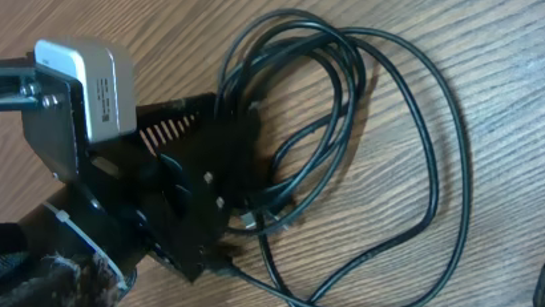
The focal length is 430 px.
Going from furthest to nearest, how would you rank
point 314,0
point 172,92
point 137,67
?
point 137,67, point 172,92, point 314,0

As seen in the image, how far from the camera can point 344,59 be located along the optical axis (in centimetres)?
26.2

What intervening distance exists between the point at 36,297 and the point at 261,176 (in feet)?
0.744

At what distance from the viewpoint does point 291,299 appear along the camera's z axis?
28.3 centimetres

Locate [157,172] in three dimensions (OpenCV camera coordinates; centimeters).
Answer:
(-5.8, 0.9, 23.1)

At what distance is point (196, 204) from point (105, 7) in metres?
0.256

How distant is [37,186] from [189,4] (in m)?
0.247

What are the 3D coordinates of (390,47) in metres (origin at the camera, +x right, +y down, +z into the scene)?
(0.072, -0.065, 0.252)

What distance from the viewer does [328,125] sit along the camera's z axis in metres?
0.267

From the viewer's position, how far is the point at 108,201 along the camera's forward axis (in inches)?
8.79

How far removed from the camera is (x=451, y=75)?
231 millimetres

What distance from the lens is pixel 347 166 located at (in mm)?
267

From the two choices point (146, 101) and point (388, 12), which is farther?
point (146, 101)

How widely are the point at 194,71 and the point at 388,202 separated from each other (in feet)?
0.598

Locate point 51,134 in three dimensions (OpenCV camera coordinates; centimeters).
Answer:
(-10.1, -0.9, 21.2)

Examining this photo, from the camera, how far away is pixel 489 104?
0.720 feet

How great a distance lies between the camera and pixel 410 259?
0.245 metres

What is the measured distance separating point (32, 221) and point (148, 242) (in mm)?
53

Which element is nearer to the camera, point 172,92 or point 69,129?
point 69,129

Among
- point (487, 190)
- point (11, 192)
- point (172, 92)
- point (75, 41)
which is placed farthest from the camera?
point (11, 192)

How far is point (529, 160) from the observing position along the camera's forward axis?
0.684 ft

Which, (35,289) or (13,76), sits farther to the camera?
(13,76)

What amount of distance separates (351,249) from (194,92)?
169 millimetres
